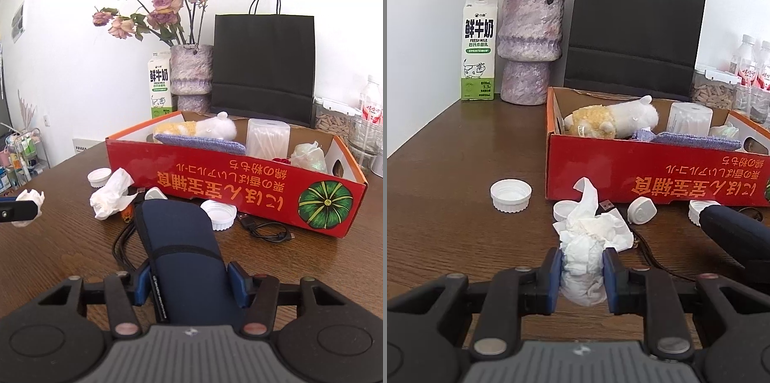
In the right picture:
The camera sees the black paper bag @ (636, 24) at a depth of 52.9 cm.
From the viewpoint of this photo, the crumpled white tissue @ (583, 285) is 13.4 cm away.
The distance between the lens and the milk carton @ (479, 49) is 56.9 cm.
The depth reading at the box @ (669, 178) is 31.1 cm.
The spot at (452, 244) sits 25.6 cm from the camera.
